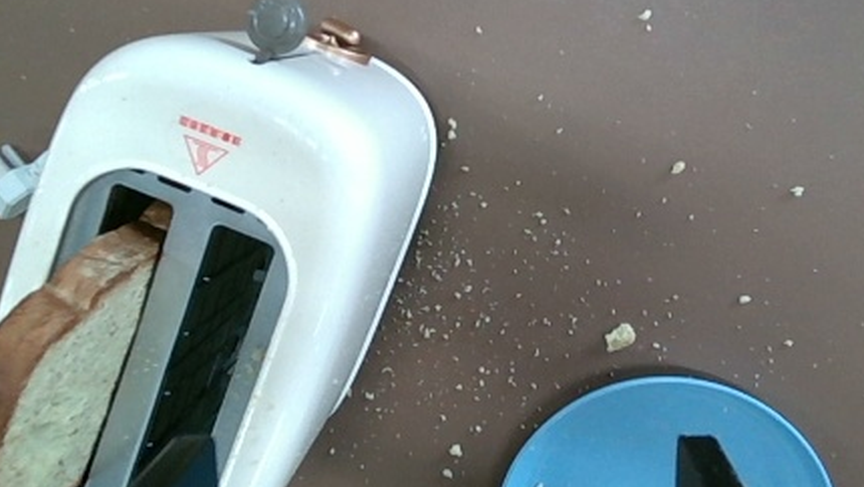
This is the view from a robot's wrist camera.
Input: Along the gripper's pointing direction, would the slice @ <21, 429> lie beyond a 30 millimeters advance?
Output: Yes.
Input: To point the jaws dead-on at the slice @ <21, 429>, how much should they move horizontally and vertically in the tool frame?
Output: 141 millimeters left, then 31 millimeters down.
